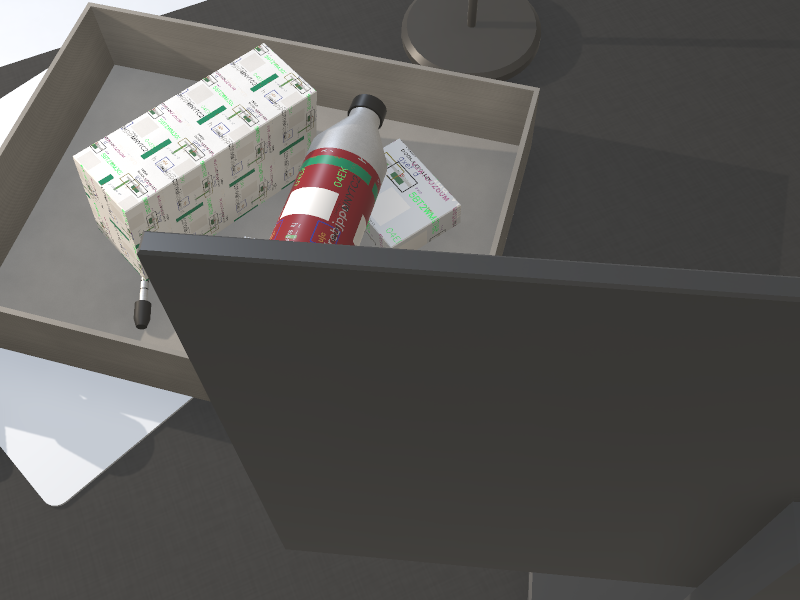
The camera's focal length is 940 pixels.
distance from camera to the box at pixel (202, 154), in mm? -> 695 millimetres
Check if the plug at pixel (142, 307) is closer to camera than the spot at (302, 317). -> nope
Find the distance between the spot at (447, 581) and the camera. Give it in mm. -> 648 millimetres
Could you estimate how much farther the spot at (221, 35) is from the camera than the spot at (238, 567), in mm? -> 151 millimetres
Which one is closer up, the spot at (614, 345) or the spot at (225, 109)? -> the spot at (614, 345)
